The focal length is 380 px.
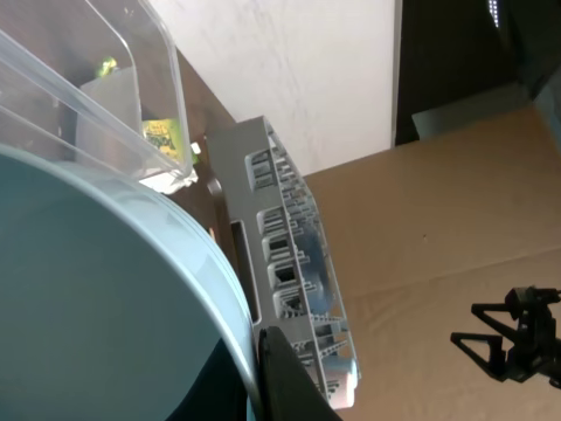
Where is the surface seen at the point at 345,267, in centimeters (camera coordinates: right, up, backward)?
(19.1, -17.0, -115.6)

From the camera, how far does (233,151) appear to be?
1.960 ft

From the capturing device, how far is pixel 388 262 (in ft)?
3.70

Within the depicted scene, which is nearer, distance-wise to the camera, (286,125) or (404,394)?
(286,125)

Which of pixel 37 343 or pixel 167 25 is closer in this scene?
pixel 37 343

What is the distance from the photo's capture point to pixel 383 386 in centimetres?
105.5

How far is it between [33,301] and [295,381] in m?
0.10

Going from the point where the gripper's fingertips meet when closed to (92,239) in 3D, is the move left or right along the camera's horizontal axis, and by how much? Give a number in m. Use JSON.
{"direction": "left", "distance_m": 0.048}

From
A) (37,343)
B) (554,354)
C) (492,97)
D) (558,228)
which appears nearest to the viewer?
(37,343)

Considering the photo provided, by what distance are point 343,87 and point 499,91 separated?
57.7 cm

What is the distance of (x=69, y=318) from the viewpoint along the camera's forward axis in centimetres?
11.9

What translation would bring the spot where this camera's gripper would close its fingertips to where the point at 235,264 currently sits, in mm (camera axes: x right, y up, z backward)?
(-57, -43, -443)

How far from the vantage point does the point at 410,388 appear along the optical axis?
40.88 inches

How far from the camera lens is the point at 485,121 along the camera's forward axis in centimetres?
113.6

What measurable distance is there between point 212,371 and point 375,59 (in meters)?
0.84

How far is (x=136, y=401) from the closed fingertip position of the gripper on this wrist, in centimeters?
5.3

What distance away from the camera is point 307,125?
965 mm

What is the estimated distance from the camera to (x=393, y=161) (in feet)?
3.88

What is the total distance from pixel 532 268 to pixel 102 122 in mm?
1146

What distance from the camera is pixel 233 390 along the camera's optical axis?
0.06m

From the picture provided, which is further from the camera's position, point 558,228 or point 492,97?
point 492,97

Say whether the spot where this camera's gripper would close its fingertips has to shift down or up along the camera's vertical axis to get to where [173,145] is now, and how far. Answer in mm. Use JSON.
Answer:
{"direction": "up", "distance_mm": 78}

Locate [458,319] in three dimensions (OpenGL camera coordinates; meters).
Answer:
(0.475, -0.294, -1.048)

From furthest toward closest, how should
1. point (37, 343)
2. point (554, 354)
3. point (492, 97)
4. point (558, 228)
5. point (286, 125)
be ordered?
point (492, 97) > point (558, 228) > point (286, 125) > point (554, 354) > point (37, 343)

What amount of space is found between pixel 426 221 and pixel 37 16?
1.07 metres

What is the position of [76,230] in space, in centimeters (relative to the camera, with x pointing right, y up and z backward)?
(-6.1, -0.6, -10.9)

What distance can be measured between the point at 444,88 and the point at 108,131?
106.5cm
